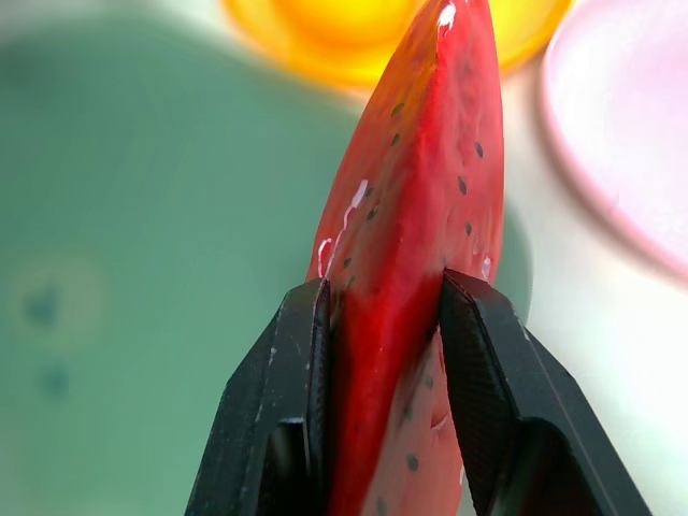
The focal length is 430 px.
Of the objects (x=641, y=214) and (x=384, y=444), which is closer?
(x=384, y=444)

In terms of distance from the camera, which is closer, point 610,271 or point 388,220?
point 388,220

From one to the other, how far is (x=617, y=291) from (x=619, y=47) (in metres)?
0.13

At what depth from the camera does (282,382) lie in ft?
0.20

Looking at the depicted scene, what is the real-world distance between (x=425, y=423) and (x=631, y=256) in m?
0.14

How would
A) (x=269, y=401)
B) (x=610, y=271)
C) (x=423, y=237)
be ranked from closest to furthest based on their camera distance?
(x=269, y=401)
(x=423, y=237)
(x=610, y=271)

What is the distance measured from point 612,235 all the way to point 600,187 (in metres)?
0.02

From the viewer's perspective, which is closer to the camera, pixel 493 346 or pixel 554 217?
pixel 493 346

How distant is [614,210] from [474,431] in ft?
0.49

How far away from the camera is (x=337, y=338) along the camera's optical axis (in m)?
0.08

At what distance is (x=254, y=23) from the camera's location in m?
0.23

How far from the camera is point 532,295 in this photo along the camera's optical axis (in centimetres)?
17.0

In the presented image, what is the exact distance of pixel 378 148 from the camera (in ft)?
0.33

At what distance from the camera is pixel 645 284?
172 millimetres

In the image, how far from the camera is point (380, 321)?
2.87 inches

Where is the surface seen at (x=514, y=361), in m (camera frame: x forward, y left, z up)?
(0.064, -0.027, -0.016)

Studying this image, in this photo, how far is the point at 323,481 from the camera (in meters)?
0.07

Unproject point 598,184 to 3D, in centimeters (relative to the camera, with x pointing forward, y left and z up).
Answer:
(18.2, -11.3, 3.2)

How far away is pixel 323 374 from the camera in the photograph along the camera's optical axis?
0.224ft

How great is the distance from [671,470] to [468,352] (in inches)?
5.19

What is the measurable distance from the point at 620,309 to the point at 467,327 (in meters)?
0.13

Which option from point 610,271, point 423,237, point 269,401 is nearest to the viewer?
point 269,401

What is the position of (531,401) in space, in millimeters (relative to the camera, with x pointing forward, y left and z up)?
(60, -27, -21)
